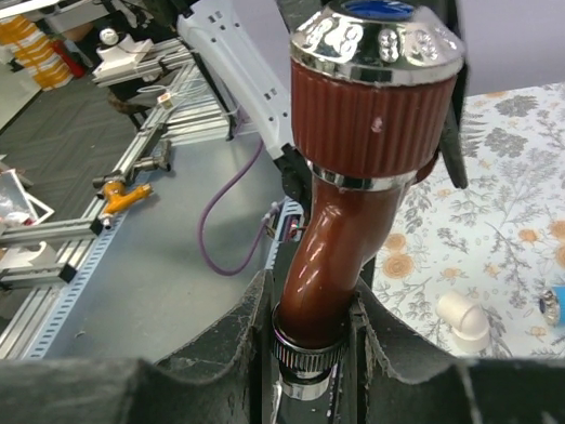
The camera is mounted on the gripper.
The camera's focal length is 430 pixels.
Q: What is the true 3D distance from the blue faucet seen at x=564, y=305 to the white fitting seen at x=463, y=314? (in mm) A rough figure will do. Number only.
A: 98
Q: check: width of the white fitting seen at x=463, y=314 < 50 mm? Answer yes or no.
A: Yes
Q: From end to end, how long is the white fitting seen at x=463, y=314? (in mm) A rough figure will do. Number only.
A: 70
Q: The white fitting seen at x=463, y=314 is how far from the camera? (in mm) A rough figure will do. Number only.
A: 416
